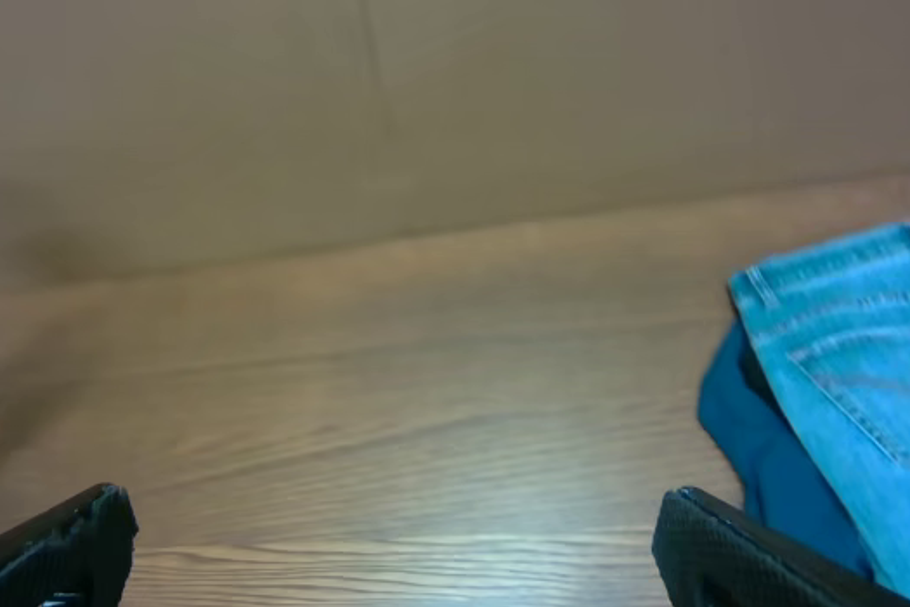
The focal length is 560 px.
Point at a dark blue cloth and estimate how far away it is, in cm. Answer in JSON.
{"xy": [758, 455], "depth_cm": 49.1}
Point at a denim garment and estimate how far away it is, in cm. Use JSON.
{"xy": [860, 354], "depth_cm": 49.5}
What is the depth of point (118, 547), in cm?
9.2
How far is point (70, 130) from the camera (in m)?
0.603
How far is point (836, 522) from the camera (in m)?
0.449
